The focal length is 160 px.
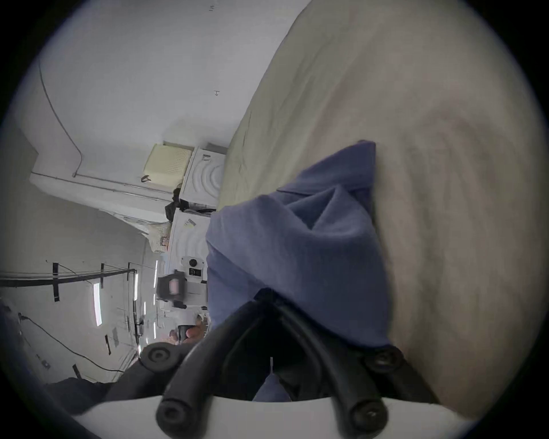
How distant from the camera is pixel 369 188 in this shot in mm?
78

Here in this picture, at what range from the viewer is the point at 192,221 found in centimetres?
121.0

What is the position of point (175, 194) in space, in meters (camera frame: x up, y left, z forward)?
(0.255, 1.001, 1.446)

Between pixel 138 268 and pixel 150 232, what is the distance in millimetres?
4238

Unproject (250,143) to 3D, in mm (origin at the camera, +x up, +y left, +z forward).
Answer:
(179, 58, 353)

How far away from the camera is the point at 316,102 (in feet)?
0.376

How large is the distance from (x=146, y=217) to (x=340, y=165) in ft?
8.981

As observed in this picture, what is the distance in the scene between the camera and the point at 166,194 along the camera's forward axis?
1.900m

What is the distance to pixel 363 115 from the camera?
0.233 ft

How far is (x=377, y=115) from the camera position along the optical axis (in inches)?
2.41

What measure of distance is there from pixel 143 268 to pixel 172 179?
4381 mm

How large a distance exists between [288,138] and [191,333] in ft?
1.101

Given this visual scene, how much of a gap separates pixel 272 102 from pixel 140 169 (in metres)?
2.346

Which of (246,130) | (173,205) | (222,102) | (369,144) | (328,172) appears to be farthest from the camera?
(173,205)

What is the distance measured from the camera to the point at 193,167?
4.303 ft

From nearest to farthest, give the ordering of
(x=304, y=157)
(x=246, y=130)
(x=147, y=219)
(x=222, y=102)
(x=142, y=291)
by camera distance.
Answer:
(x=304, y=157) → (x=246, y=130) → (x=222, y=102) → (x=147, y=219) → (x=142, y=291)

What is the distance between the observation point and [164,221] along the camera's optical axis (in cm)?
202.2

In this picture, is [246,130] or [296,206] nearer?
[296,206]

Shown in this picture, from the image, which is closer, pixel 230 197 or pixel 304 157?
pixel 304 157

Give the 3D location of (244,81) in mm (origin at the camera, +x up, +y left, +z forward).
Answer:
(935, 201, 826)

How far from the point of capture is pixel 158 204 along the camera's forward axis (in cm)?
184.8

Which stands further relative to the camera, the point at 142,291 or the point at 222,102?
the point at 142,291

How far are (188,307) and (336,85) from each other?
346 mm
